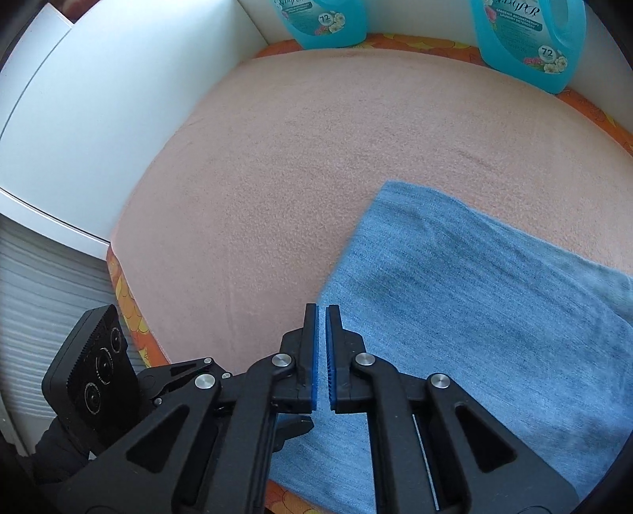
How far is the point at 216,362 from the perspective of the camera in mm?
200

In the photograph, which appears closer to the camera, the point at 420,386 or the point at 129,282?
the point at 420,386

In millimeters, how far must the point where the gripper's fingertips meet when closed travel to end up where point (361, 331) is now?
46

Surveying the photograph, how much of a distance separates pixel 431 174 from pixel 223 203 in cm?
21.8

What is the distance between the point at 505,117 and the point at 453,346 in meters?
0.238

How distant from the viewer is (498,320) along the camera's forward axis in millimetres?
124

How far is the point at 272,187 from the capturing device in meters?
0.241

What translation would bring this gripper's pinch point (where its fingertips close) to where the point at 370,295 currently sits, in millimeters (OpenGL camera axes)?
(36, 6, -38)

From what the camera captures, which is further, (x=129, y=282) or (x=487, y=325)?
(x=129, y=282)

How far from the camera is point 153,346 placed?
0.789 feet

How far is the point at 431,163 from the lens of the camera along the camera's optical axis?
7.41 inches

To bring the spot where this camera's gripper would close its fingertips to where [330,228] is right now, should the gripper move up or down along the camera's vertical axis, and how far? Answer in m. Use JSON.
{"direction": "up", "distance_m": 0.056}

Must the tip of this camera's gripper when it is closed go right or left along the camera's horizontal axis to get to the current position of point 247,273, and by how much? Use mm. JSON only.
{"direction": "left", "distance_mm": 66}

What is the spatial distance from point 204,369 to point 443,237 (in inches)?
7.43

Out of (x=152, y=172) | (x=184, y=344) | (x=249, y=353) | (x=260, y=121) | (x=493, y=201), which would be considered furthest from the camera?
(x=152, y=172)

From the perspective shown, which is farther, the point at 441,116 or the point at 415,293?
the point at 441,116

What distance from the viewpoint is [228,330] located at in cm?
20.7

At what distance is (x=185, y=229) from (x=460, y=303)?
0.983 ft

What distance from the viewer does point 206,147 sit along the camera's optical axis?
32.4 centimetres

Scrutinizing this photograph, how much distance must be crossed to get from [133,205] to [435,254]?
1.638 feet

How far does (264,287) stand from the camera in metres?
0.208

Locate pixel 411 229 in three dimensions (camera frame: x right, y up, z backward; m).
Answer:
(0.068, 0.016, -0.168)

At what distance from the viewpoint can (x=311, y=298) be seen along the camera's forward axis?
19.0 cm

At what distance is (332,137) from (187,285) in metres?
0.224

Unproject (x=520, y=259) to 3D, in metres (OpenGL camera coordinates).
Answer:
(0.142, -0.005, -0.128)

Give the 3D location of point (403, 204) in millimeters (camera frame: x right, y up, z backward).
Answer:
(66, 37, -178)

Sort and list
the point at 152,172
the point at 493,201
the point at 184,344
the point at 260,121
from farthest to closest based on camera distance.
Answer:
the point at 152,172
the point at 260,121
the point at 184,344
the point at 493,201
